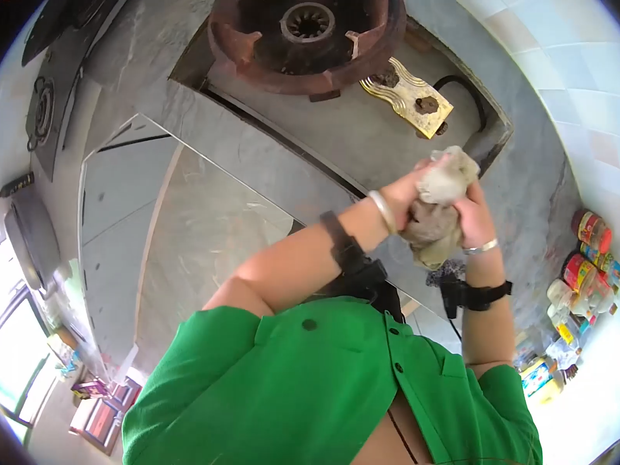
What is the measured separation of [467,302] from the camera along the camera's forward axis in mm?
287

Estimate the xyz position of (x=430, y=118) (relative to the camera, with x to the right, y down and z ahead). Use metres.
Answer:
(0.240, -0.233, 0.397)

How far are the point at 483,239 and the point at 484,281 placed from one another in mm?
62

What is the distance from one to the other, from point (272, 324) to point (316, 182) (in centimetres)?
29.8

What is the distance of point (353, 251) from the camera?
0.290 meters

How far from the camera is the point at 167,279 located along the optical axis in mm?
1606

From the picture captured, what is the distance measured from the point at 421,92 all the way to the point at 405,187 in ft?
0.867

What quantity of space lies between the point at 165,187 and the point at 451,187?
1544 mm

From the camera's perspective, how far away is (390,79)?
1.229ft

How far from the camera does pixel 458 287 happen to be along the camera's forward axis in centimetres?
29.5

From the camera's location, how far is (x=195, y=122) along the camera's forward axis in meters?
0.405

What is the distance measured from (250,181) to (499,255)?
44.5 cm

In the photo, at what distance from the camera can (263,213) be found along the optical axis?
1.337 m

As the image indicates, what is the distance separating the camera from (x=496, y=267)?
0.256 metres

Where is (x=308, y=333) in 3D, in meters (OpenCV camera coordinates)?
(-0.002, 0.088, 0.194)

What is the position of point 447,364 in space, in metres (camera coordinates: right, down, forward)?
(0.141, 0.138, 0.189)

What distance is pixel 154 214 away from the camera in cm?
133.0
